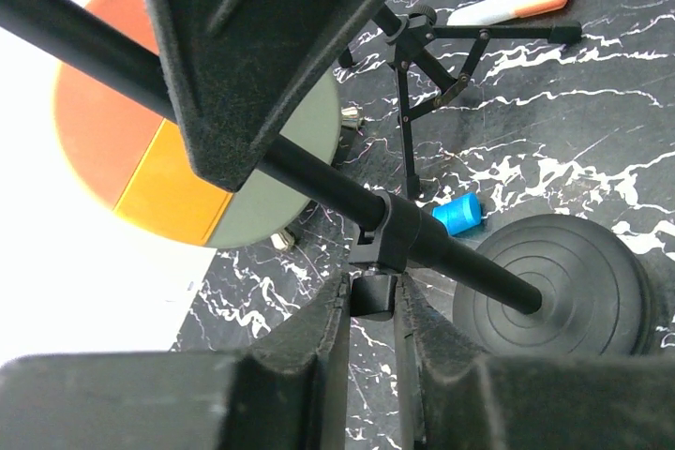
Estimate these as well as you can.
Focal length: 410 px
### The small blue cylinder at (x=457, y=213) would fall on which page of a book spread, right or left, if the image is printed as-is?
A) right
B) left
A) right

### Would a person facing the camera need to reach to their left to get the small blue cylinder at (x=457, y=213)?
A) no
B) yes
B) yes

